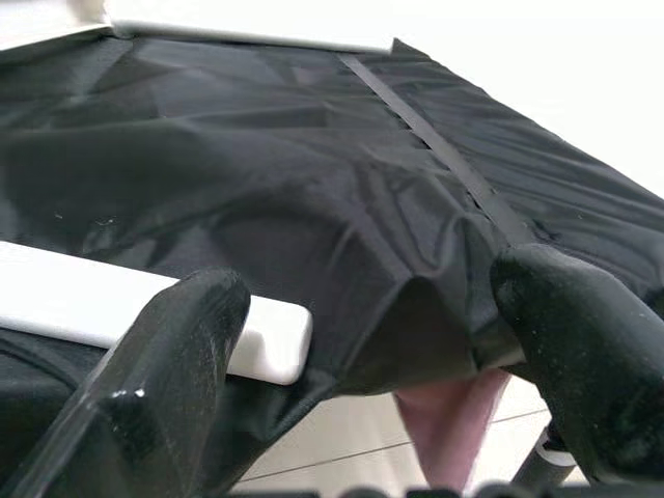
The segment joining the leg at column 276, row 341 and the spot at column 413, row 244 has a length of 65 mm.
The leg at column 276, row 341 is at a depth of 124 mm.
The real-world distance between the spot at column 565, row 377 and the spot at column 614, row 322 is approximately 14 mm.
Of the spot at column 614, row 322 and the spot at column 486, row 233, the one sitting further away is the spot at column 486, row 233.
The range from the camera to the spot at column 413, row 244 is 160 mm.
